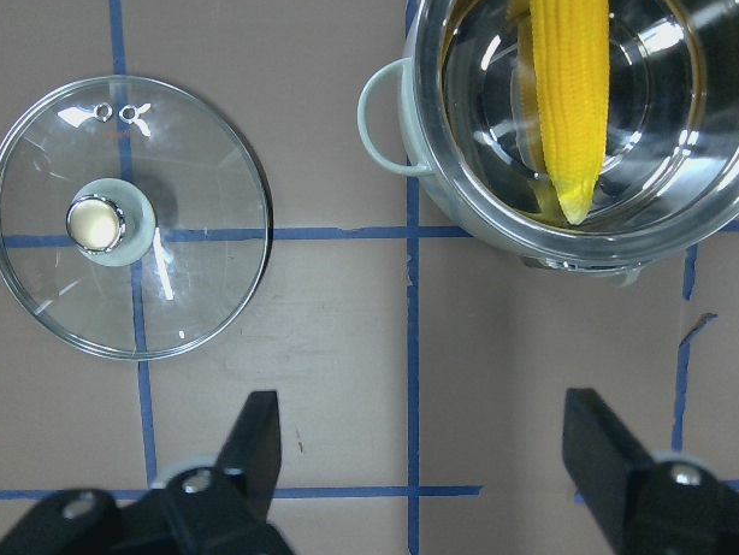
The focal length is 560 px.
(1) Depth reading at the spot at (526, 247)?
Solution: That's 35 centimetres.
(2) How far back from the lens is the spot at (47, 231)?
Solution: It's roughly 49 centimetres from the lens.
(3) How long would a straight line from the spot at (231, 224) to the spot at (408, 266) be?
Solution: roughly 15 centimetres
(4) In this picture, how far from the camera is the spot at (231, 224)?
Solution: The depth is 48 centimetres.
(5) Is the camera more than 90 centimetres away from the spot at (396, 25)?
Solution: No.
